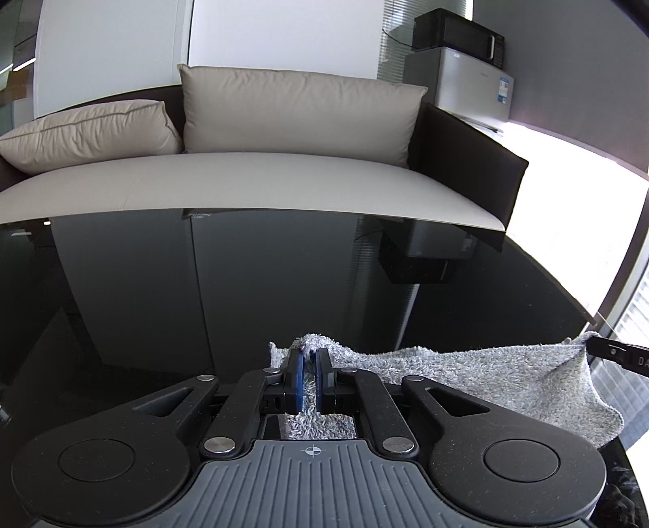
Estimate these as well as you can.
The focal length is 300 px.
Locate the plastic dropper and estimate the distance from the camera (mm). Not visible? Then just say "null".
null
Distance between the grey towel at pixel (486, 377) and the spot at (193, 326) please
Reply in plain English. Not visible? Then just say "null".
They're about 248mm apart.
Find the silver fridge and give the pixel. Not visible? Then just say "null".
(463, 81)
